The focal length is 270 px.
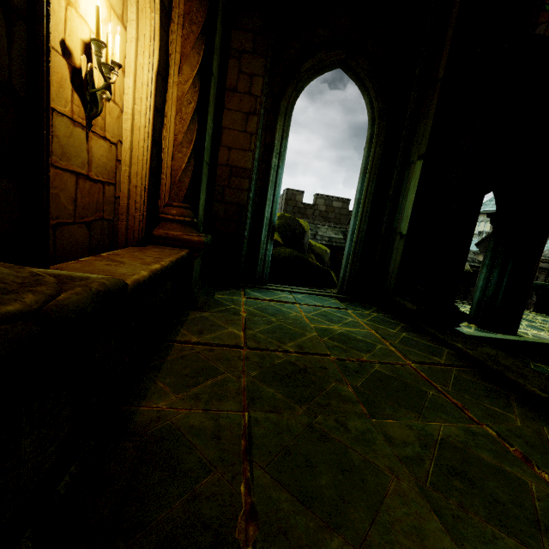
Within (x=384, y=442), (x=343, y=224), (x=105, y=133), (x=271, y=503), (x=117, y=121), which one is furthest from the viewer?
(x=343, y=224)

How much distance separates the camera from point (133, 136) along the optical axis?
11.6 feet

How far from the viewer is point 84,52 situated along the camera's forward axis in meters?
2.51

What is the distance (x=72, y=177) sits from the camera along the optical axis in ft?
8.39

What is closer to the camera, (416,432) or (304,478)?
(304,478)

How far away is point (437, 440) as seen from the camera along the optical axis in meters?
2.24

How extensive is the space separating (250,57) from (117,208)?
13.6 ft

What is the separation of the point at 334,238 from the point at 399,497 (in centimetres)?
1852

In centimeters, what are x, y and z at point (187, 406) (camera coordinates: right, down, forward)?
(-70, 105, 220)

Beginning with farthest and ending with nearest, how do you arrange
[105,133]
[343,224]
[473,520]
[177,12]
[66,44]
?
[343,224]
[177,12]
[105,133]
[66,44]
[473,520]

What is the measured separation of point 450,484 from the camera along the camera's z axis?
1.83 m

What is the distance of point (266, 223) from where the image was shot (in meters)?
6.10

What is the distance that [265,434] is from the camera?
197 cm

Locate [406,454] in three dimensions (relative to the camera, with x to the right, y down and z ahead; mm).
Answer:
(978, 1335, 2039)

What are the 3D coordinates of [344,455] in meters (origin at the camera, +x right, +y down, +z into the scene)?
(0.48, 1.25, 1.89)

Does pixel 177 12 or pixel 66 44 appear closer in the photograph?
pixel 66 44

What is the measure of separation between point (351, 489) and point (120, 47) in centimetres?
469

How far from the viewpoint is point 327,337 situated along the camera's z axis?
4.08 m

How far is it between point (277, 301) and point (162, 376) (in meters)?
3.23

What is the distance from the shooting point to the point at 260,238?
6.12 metres

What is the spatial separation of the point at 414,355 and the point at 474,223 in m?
3.34

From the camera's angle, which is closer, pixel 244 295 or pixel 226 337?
pixel 226 337

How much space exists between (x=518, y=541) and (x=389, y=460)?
0.71 m
